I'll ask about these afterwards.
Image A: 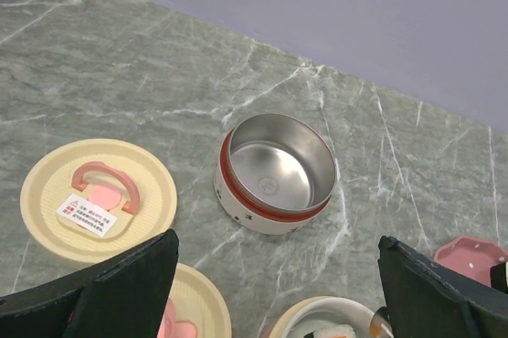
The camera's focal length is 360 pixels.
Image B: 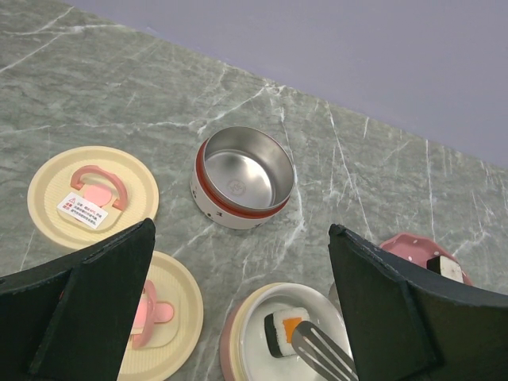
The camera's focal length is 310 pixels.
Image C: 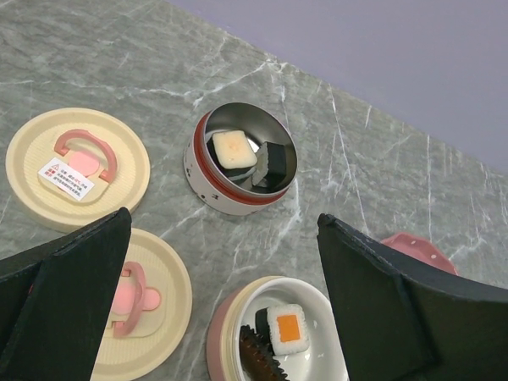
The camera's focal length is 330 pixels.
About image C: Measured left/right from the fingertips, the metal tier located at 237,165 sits 6mm to the right.
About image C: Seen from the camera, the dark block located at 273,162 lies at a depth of 348mm.
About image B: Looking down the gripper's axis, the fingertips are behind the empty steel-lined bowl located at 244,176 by 186mm.
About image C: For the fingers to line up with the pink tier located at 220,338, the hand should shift 6mm to the left.
